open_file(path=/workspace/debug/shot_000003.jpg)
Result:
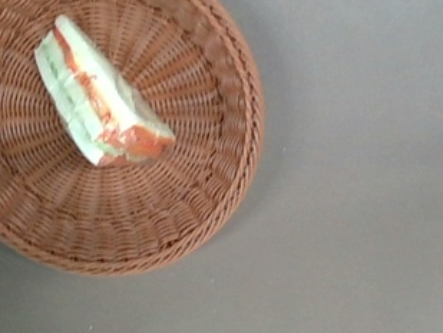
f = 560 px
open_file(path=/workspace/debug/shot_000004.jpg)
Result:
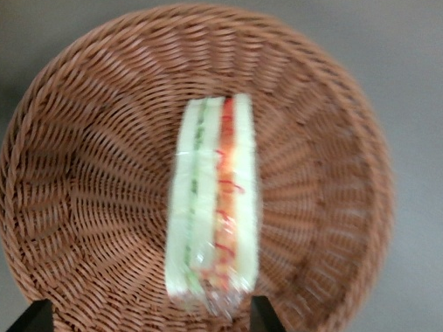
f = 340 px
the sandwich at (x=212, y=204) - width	5cm.
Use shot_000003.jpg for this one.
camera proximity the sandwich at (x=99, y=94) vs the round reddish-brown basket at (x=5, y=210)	The sandwich.
